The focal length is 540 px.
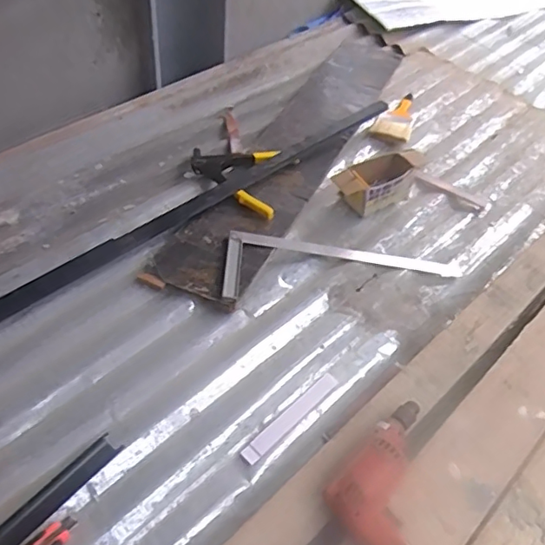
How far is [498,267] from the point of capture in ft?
4.09

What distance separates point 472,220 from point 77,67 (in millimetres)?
1072

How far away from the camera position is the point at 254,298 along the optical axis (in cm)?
106.5

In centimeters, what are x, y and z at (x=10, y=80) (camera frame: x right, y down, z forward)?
(-62.9, -46.2, 130.2)

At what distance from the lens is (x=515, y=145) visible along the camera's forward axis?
1.52 meters

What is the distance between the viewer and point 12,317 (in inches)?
38.61

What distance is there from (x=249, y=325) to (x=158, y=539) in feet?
1.30

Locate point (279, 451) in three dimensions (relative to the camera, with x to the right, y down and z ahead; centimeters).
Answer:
(1.1, 29.6, 89.4)

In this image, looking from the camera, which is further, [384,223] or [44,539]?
[384,223]

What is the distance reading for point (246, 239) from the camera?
1143mm

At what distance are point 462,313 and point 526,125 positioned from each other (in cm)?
81.4

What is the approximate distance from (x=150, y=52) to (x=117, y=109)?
19.4 centimetres

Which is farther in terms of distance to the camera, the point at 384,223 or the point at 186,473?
the point at 384,223

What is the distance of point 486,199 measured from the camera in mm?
1368

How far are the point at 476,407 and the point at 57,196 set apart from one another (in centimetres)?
99.2

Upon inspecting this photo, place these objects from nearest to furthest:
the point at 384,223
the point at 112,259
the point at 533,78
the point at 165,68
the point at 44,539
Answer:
the point at 44,539
the point at 112,259
the point at 384,223
the point at 165,68
the point at 533,78

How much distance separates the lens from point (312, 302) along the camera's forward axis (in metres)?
1.07

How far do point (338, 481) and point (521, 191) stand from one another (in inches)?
39.34

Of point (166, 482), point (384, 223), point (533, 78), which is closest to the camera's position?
point (166, 482)

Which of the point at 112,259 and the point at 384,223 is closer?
the point at 112,259

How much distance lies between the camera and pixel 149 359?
957mm

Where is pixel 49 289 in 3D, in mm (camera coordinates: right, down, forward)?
(-423, 32, 1026)

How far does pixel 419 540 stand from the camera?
747mm
